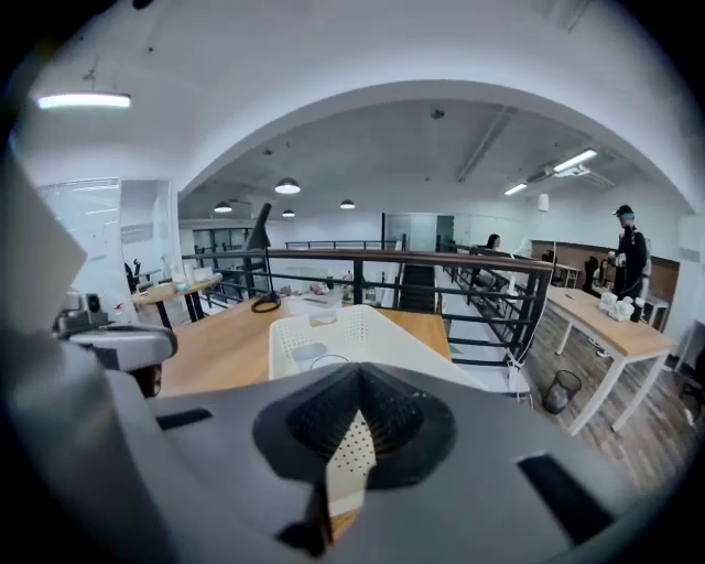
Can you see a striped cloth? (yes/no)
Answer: No.
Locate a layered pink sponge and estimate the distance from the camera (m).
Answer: I don't see a layered pink sponge.
